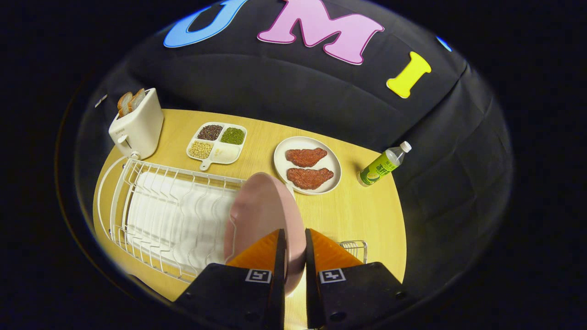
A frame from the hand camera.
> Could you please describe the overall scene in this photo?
A gripper is holding a pink dish over a light wooden table set against a dark cloth backdrop. On the table are a white dish rack, a toaster with bread, a divided tray of small foods, a plate of meat and a green bottle. Large colourful letters are fixed to the backdrop.
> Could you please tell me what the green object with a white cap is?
It is a bottle.
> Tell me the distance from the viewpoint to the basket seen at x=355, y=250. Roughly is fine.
Somewhere near 32 cm.
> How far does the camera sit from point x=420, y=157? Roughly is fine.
Looks like 65 cm.
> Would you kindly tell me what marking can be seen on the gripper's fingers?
Each finger has a black and white square marker on it.
